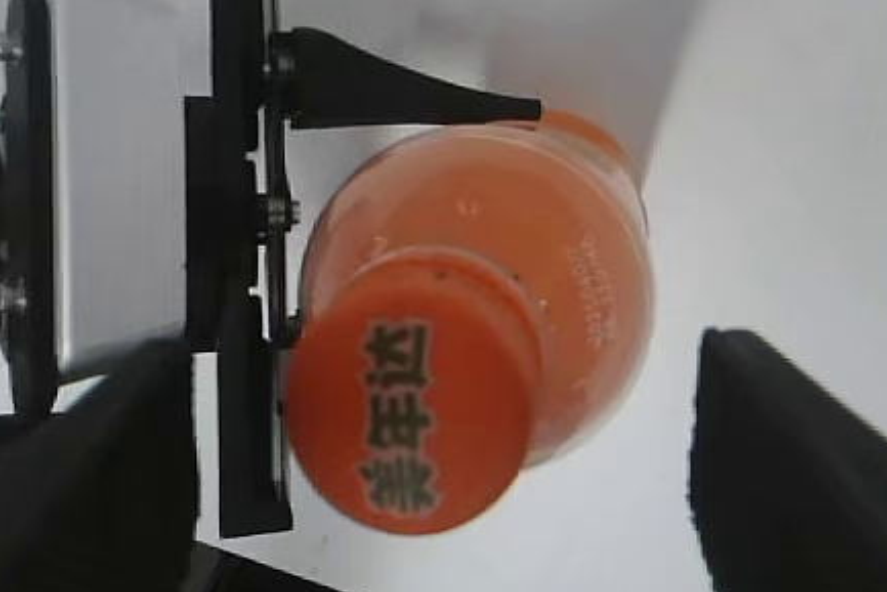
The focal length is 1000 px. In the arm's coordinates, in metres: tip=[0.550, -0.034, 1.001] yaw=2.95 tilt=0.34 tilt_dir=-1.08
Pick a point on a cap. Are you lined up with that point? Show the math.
Cap: at (410, 420)
Spot straight below the gripper: (448, 413)
Offset right in the picture ≈ -0.003 m
Offset up in the picture ≈ 0.003 m
Picture right, in the arm's axes = (cos(yaw), sin(yaw)) = (cos(2.95), sin(2.95)) = (-0.982, 0.190)
Picture up, in the arm's axes = (-sin(yaw), cos(yaw)) = (-0.190, -0.982)
Move = offset right × picture right + offset up × picture up = -0.003 × (-0.982, 0.190) + 0.003 × (-0.190, -0.982) = (0.002, -0.004) m
New position = tip + move = (0.550, -0.034) + (0.002, -0.004) = (0.552, -0.038) m
Length of the move = √(0.002² + (-0.004)²) = 0.004 m
Lined up (within 0.02 m)? 0.004 < 0.02, so yes
